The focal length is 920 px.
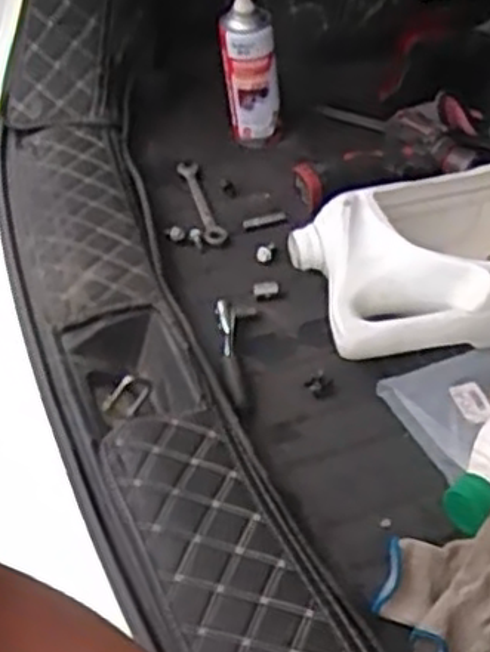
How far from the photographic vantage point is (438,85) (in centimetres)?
117.3

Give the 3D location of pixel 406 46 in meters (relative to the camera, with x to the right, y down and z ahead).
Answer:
(0.202, -0.347, 1.150)

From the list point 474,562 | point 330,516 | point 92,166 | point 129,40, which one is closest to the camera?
point 474,562

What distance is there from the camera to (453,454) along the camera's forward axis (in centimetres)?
81.3

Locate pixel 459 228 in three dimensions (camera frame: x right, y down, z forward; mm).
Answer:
(250, -113, 1056)

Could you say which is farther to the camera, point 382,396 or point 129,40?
point 129,40

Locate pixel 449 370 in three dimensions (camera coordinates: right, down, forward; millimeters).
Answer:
(203, 45, 895)

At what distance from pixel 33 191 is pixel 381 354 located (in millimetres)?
475

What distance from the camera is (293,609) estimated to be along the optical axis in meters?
0.663

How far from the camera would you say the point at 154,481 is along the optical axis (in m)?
0.763

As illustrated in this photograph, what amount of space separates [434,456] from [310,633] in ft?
0.761

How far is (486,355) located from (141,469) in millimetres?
367

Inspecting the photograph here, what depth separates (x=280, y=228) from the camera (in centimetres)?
106.7

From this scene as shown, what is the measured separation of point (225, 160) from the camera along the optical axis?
48.23 inches

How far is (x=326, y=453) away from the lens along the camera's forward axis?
83.4cm

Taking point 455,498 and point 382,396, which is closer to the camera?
point 455,498

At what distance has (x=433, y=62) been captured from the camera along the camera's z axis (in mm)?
1165

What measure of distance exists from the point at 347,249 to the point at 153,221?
10.45 inches

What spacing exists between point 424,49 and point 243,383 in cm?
53.1

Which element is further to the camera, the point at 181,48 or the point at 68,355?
the point at 181,48

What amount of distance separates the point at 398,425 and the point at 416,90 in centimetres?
53.7

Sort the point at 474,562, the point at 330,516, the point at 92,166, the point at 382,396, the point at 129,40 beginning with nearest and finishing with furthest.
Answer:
the point at 474,562, the point at 330,516, the point at 382,396, the point at 92,166, the point at 129,40

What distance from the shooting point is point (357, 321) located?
87.0 centimetres
